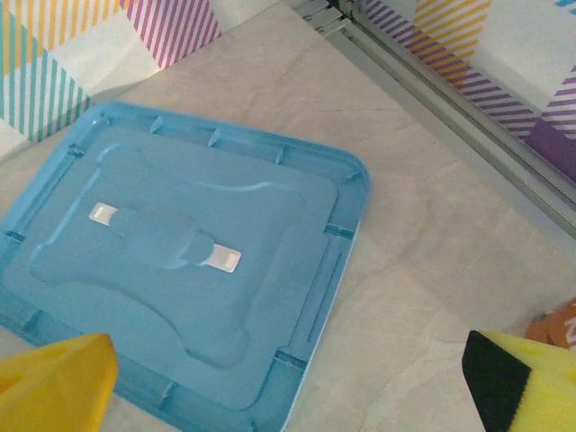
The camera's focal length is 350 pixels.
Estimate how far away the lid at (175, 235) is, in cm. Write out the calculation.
Actual size ≈ 25.2 cm
Edge pixels: (121, 394), (215, 121)
Size in pixels = √((215 - 121)² + (394 - 121)²) = 289 px
Depth = focal length · actual size / size in pixels = 350 · 25.2 / 289 = 30.5 cm
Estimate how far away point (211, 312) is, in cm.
27.9
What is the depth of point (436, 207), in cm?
28.6
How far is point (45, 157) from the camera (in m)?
0.405
